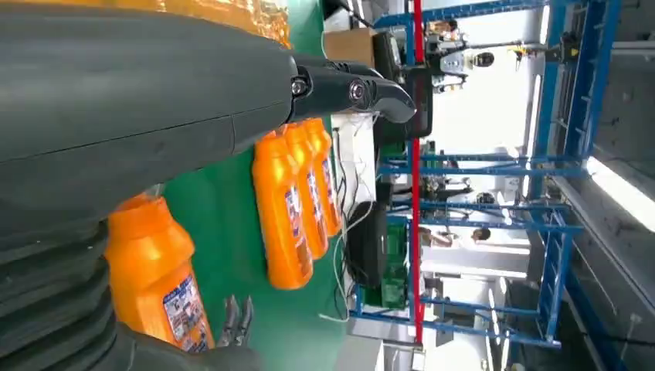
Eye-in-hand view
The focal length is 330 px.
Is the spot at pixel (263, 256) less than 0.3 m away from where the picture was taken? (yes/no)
no
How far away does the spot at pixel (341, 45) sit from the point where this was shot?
Roughly 82.2 cm.
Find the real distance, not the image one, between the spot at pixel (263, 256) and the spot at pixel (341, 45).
About 55.2 cm apart.
